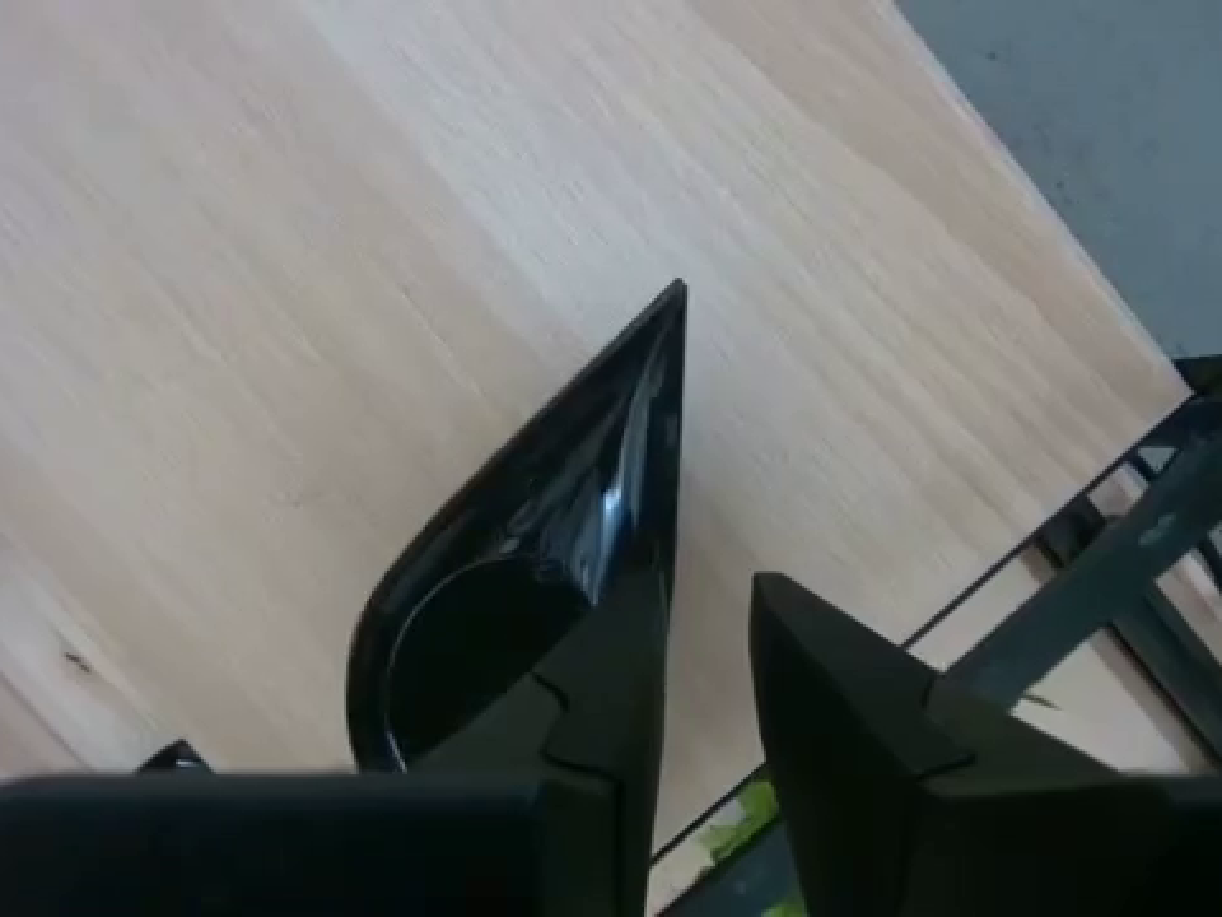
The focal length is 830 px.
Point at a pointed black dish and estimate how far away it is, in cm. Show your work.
Pixel: (553, 531)
Edge pixels: (355, 753), (679, 440)
Size in the image = √((679 − 355)² + (753 − 440)²) = 450 px
Actual size ≈ 7.9 cm
Distance = focal length × actual size / size in the image = 830 × 7.9 / 450 = 14.6 cm
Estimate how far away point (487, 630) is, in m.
0.14
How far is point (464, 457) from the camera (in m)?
0.16
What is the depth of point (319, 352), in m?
0.15
